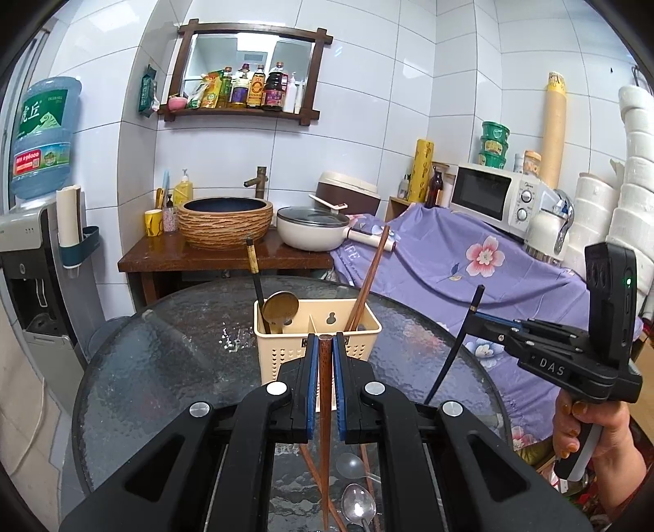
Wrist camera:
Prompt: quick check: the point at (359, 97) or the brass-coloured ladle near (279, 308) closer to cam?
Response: the brass-coloured ladle near (279, 308)

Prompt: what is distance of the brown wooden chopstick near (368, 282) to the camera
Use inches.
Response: ~12.8 inches

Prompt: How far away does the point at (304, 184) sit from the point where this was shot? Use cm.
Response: ~121.0 centimetres

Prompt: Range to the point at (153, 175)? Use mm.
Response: ~914 millimetres

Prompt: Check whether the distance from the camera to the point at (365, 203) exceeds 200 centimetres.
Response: no

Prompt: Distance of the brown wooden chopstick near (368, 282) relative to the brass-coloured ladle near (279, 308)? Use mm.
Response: ~119 millimetres

